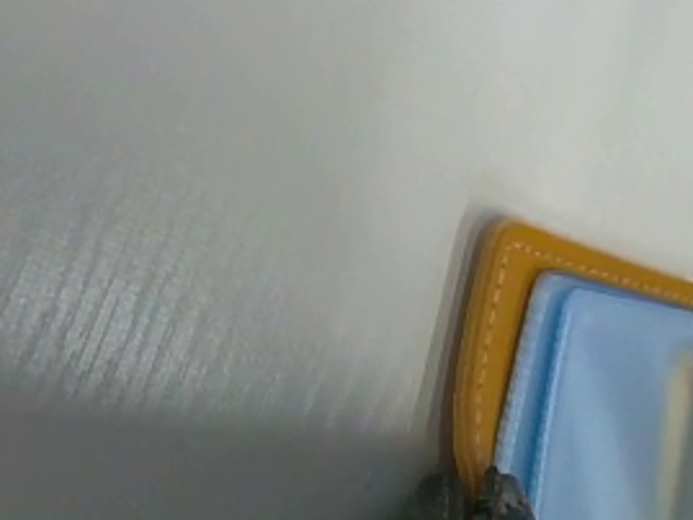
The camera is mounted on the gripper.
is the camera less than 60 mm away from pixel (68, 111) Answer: no
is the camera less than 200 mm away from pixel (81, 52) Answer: yes
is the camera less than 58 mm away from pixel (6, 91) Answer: no
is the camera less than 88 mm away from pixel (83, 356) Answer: no
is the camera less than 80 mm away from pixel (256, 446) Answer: no
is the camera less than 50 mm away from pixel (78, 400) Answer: no
